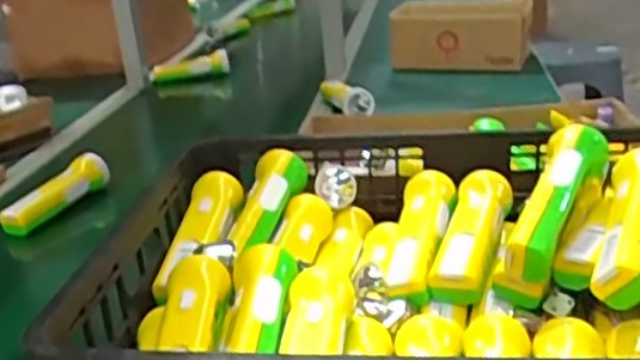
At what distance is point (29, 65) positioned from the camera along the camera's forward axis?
6.453 feet

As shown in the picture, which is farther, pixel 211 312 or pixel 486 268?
pixel 486 268

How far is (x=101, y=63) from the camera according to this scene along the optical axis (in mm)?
1849

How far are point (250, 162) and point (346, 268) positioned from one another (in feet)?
0.493

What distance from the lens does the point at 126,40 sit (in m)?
1.747

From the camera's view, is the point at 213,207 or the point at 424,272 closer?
the point at 424,272

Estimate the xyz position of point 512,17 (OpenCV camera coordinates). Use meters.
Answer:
(0.423, -0.357, 1.664)

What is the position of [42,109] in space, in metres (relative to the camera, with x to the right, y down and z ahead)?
(-0.489, -0.124, 1.323)

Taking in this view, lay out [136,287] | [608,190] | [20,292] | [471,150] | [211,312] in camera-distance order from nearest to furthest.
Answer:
[211,312] < [136,287] < [608,190] < [471,150] < [20,292]

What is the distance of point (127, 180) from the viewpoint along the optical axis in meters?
1.678

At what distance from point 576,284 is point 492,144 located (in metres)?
0.196

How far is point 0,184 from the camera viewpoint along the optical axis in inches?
44.82

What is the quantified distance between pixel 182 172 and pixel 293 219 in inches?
4.82

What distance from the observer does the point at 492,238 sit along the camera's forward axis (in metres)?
0.689

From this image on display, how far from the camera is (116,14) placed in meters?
1.750

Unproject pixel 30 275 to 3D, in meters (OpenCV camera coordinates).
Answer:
(-0.396, 0.131, 1.026)

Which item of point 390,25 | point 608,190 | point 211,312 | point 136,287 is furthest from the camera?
point 390,25

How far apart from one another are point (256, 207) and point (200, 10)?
228.6 cm

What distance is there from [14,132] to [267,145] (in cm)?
73.3

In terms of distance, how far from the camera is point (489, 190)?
2.384ft

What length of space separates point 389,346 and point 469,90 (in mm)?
896

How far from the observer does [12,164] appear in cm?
140.6

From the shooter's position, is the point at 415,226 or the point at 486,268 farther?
the point at 415,226
